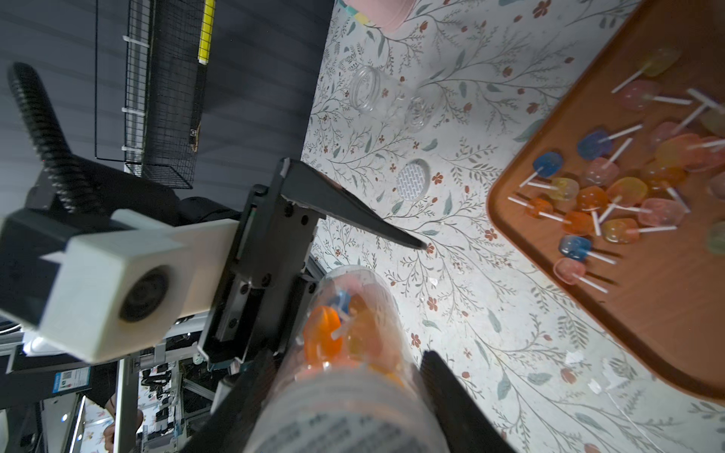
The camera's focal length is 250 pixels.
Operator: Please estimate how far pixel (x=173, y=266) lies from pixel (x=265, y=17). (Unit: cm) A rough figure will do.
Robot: Estimated: 72 cm.
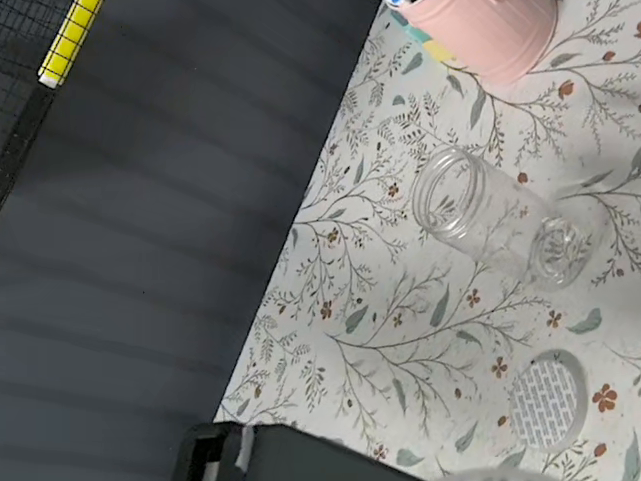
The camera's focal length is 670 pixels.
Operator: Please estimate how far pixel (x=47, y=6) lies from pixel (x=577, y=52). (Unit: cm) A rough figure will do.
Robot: Estimated: 47 cm.
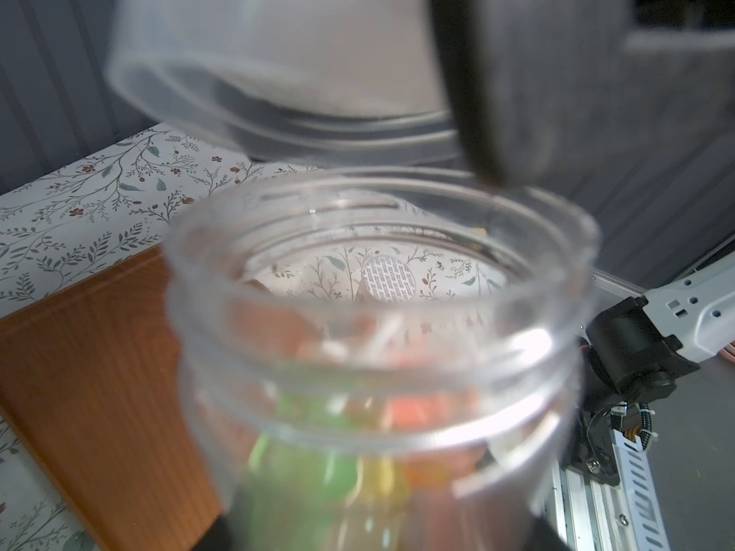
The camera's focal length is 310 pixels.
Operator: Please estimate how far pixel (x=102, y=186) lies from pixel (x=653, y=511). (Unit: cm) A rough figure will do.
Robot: Estimated: 80 cm.
